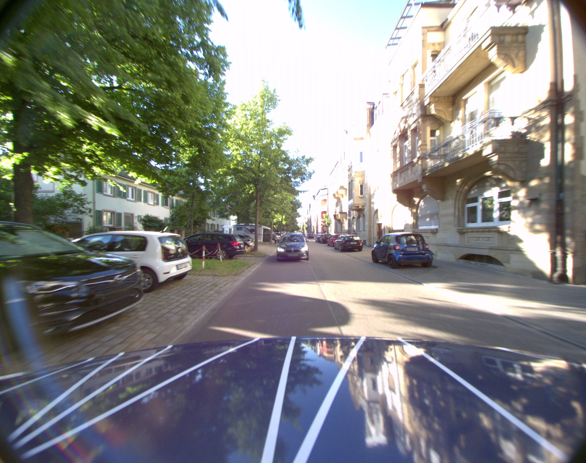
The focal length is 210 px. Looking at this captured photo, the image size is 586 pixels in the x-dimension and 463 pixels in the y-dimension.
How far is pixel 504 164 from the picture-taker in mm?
6580

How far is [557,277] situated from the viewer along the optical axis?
19.6ft

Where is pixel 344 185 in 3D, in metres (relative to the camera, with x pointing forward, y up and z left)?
(31.61, 7.41, -7.80)

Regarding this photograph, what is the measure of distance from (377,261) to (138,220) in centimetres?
2346

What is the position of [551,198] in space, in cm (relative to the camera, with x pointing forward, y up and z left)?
(603, 103, -756)

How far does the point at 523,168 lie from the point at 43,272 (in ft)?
38.4

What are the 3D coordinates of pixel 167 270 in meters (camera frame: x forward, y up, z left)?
(5.21, -0.91, 3.20)

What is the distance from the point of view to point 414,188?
12050mm

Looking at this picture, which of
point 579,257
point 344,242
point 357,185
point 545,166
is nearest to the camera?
point 579,257

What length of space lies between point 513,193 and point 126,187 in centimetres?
2714

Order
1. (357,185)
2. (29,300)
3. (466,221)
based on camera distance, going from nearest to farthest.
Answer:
1. (29,300)
2. (466,221)
3. (357,185)

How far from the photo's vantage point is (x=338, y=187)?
31307 millimetres

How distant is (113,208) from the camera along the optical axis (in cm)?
1836

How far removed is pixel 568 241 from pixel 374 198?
48.2 ft

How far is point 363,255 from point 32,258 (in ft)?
50.4

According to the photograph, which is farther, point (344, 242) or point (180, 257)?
point (344, 242)

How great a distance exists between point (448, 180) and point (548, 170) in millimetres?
3955

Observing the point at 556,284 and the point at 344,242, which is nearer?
the point at 556,284

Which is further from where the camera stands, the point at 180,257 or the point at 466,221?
the point at 466,221

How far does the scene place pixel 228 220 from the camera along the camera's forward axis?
4963cm

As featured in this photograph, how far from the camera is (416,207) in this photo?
42.1ft

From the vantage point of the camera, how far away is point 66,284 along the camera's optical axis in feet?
8.89

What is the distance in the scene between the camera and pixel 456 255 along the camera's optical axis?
9381 millimetres
